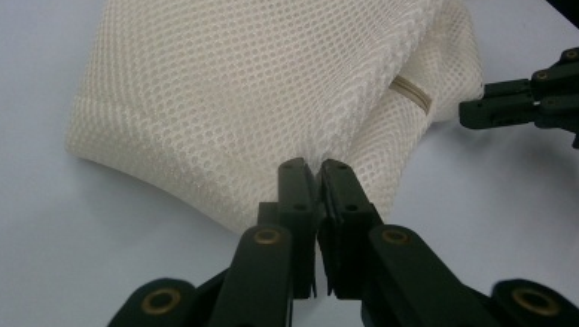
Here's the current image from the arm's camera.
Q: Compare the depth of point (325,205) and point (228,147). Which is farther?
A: Point (228,147), by depth.
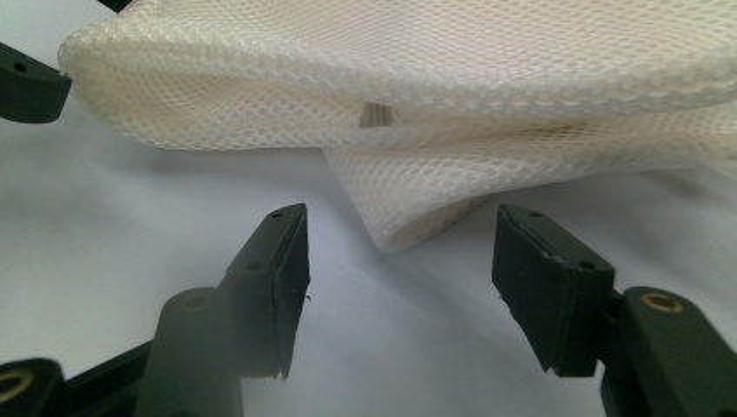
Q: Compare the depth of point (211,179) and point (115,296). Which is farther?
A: Point (211,179), by depth.
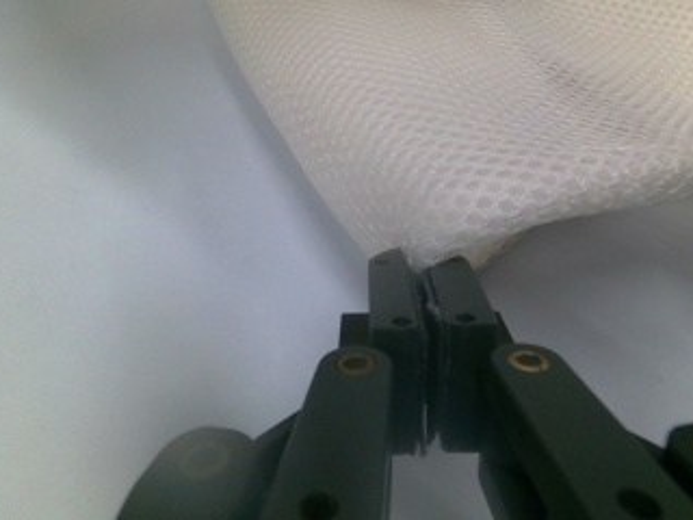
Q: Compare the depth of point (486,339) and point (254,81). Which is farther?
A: Point (254,81), by depth.
